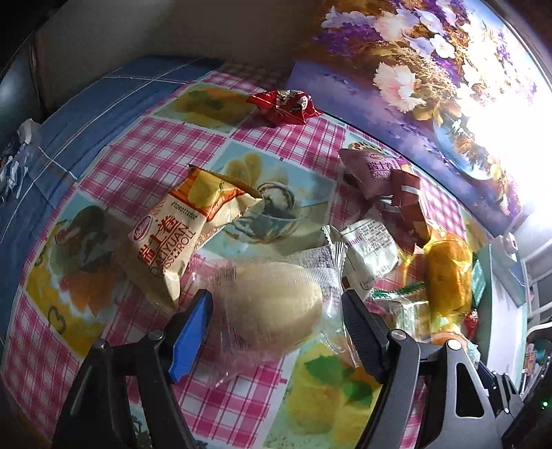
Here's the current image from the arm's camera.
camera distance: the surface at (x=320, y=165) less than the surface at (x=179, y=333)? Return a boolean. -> false
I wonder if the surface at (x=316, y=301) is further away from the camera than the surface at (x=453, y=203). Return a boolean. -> false
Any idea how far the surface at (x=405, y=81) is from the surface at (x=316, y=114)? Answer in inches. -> 6.2
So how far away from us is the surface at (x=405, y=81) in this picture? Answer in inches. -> 7.9
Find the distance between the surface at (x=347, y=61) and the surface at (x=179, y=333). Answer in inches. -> 13.8
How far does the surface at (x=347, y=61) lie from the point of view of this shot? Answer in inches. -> 8.3
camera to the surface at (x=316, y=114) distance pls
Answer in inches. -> 9.2
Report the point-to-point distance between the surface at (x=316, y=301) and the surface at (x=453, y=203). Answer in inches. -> 13.6
